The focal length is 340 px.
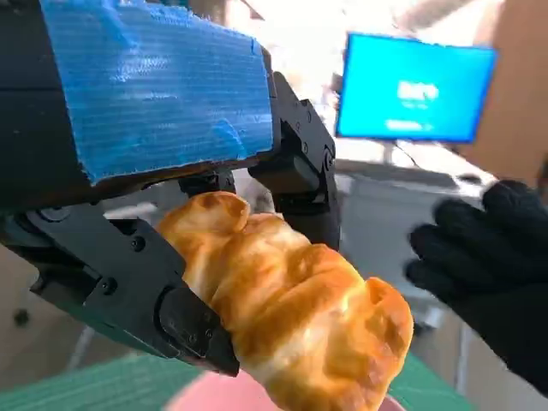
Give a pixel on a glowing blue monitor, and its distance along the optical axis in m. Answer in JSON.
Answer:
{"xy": [414, 86], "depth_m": 1.138}

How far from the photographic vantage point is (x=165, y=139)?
62 mm

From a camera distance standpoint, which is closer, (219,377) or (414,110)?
(219,377)

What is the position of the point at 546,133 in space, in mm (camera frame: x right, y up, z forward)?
(2336, 636, 2836)

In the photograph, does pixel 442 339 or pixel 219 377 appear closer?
pixel 219 377

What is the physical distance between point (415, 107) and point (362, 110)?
0.611 ft

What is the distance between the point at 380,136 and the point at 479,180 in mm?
423

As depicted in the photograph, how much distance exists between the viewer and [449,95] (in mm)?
1149

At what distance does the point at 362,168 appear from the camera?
1.09 meters

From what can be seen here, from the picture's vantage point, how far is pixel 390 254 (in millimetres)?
1036

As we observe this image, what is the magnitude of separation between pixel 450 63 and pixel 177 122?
4.249 ft

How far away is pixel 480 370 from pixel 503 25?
2740 millimetres

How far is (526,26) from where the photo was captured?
2.63m

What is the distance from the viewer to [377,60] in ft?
3.61

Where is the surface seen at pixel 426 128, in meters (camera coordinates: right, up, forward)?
(0.550, 0.282, 1.194)

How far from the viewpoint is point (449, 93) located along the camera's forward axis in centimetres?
114.8

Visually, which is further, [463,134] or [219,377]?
[463,134]

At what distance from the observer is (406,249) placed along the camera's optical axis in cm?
102.2
